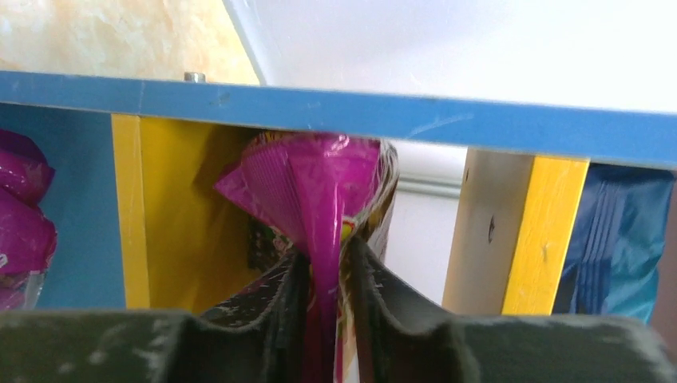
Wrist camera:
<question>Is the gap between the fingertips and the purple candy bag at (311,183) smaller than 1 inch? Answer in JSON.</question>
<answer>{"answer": false}</answer>
